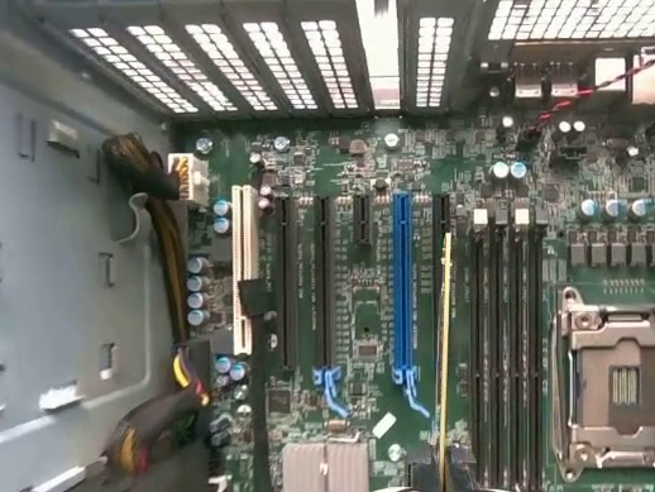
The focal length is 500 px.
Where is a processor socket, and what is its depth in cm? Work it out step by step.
Location: (625, 382)
Endpoints: (624, 306), (624, 467)
Span in pixels = 467 - 306 = 161 px
Physical span ≈ 8.4 cm
Distance from the camera = focal length × physical span / span in pixels = 500 × 8.4 / 161 = 26.1 cm
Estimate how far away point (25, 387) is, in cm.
16.3
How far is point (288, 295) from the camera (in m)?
0.260
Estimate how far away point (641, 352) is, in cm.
25.9
